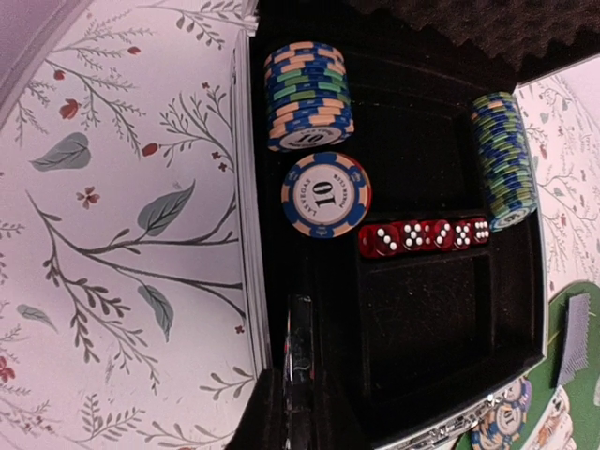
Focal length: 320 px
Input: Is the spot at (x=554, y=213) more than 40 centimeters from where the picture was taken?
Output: No
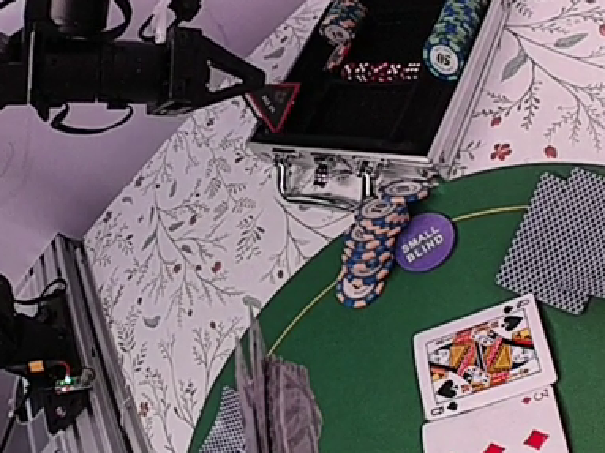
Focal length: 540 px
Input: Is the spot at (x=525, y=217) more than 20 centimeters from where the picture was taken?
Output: Yes
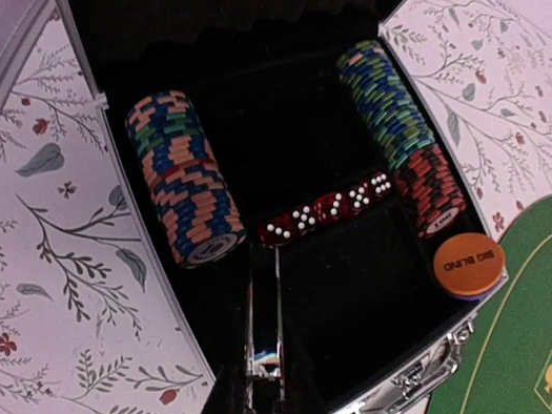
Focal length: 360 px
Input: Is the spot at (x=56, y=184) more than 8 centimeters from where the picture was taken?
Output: Yes
